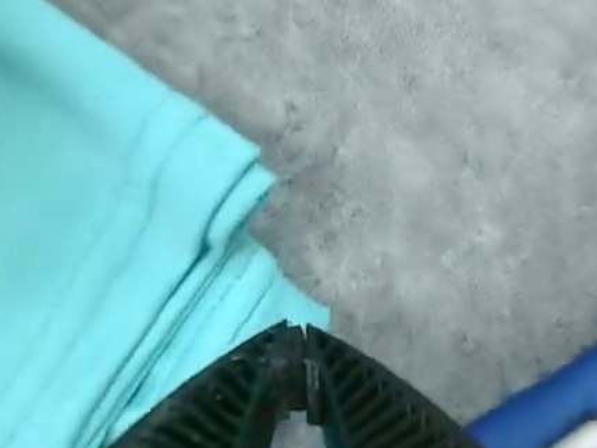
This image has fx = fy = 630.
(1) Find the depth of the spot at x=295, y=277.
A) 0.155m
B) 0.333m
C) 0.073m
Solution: A)
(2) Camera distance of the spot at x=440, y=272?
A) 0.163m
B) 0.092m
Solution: A)
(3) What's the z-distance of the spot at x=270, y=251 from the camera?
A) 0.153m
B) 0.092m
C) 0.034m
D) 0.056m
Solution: A)
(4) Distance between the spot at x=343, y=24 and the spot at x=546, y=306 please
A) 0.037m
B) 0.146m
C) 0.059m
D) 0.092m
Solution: D)
